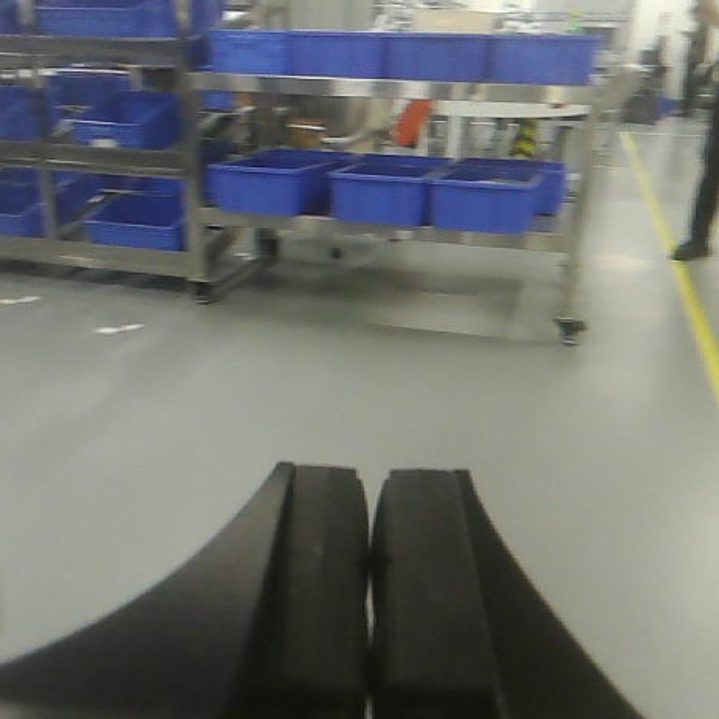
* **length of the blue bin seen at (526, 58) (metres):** 0.3
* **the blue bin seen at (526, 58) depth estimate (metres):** 2.5
